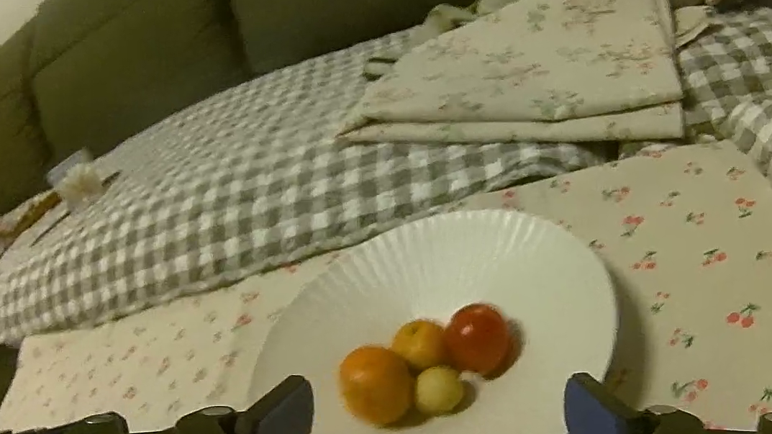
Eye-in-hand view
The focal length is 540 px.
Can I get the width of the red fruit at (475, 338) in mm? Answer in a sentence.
Edge to edge, the red fruit at (475, 338) spans 40 mm.
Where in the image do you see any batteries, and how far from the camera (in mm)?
I'd need a view that shows the batteries, and this one doesn't.
